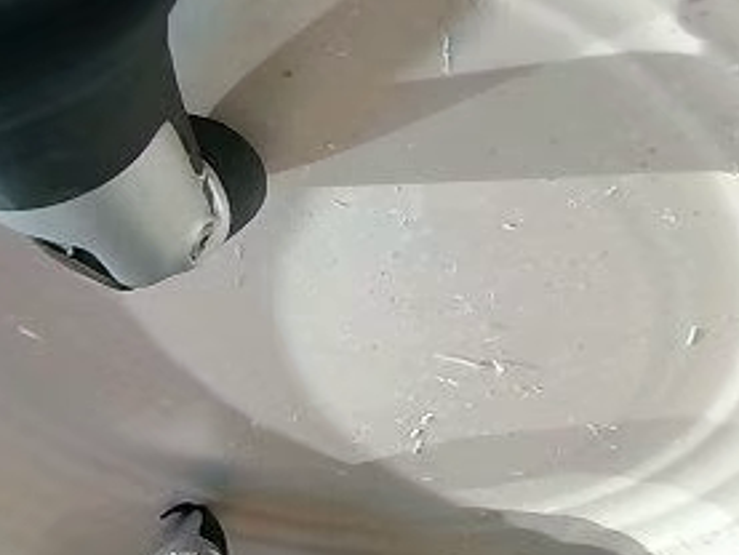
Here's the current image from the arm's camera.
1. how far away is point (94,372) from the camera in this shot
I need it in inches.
Around 6 in
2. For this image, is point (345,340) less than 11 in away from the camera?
Yes
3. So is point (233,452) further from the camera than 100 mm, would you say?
Yes
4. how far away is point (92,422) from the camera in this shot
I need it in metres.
Around 0.17 m
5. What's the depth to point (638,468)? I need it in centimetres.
Around 15 cm
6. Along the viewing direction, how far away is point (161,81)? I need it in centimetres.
Around 8 cm
